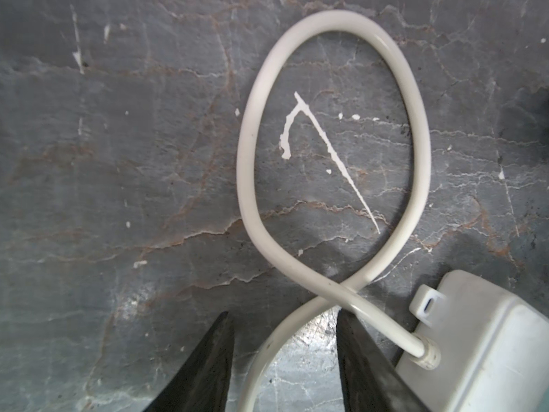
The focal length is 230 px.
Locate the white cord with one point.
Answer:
[249, 170]

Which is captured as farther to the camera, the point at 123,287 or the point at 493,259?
the point at 493,259

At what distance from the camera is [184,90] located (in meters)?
0.09

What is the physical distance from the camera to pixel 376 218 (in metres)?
0.11

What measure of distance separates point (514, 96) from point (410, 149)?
6.7 centimetres

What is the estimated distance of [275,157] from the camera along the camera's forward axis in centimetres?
9.4

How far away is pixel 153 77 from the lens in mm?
83

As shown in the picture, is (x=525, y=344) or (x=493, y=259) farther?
(x=493, y=259)

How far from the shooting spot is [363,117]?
98 millimetres

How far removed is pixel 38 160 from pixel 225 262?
70 mm

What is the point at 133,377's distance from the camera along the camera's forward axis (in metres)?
0.10

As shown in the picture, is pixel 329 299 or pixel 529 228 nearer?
pixel 329 299

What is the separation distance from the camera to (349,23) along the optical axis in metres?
0.09

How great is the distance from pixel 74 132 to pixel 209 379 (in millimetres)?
87

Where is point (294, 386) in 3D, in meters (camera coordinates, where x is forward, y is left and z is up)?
(0.108, -0.009, -0.076)

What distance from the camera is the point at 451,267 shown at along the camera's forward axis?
0.12 meters

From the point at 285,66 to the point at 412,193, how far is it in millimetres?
79

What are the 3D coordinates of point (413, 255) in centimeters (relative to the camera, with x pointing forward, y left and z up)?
(11.2, -7.0, -2.3)
